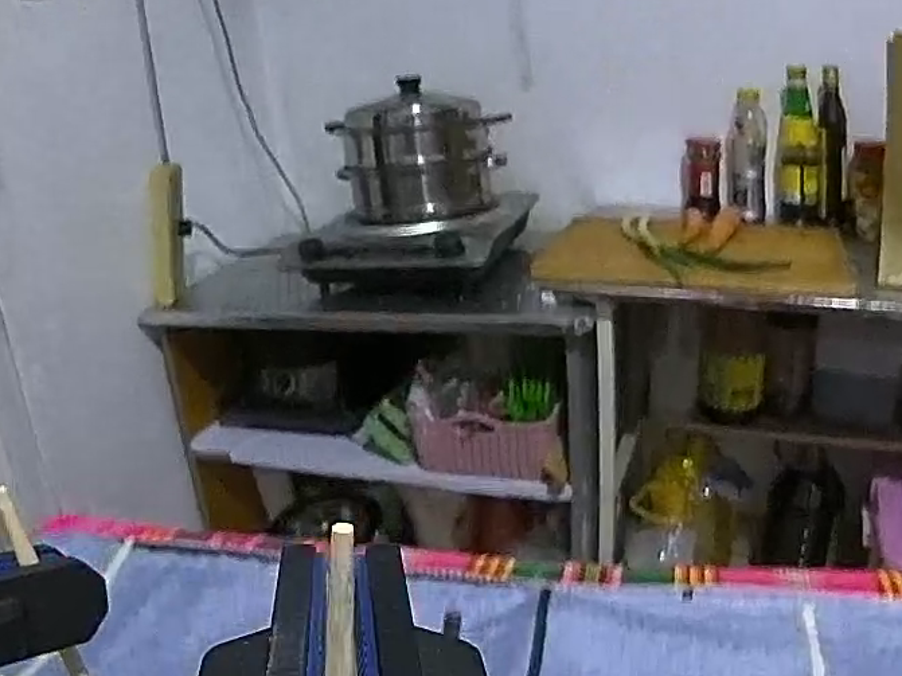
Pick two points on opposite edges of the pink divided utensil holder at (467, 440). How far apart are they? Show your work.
Actual size ≈ 22.2 cm
Opposite edges: (414, 446), (561, 445)
Apparent size = sqrt((561 - 414)^2 + (446 - 445)^2) = 147 px
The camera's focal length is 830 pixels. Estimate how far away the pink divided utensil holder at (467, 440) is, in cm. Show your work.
Distance = focal length * actual size / apparent size = 830 * 22.2 / 147 = 125.3 cm
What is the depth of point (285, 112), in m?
1.657
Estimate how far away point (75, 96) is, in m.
1.198
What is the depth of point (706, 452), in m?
1.386
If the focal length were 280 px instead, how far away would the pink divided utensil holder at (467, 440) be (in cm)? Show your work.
Distance = focal length * actual size / apparent size = 280 * 22.2 / 147 = 42.3 cm
